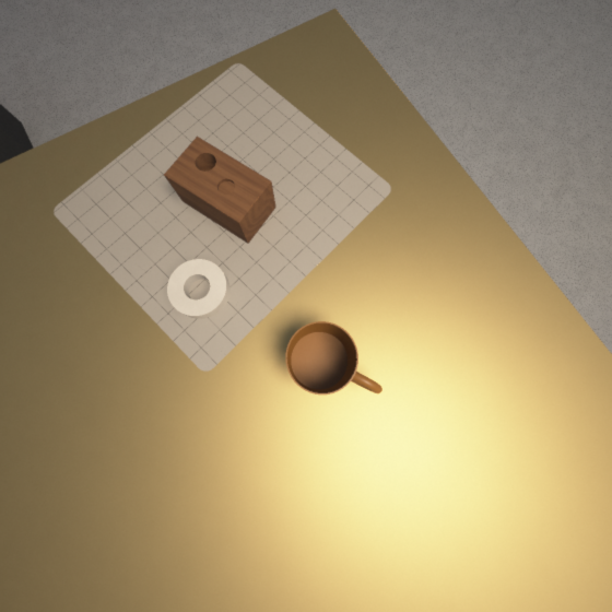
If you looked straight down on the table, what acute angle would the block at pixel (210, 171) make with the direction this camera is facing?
56 deg
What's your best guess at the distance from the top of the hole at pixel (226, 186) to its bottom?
0.4 centimeters
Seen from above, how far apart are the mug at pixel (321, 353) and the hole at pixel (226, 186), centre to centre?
22.3 centimeters
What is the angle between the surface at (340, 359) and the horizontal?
1 deg
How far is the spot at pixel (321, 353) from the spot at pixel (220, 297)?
13.9 centimeters
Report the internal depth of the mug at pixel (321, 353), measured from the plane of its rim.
6.5 centimeters
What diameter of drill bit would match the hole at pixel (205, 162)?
2.5 centimeters
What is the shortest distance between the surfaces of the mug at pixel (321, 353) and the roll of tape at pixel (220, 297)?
9.9 centimeters
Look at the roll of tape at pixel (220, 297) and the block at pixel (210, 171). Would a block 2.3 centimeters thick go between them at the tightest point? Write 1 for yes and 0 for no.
1
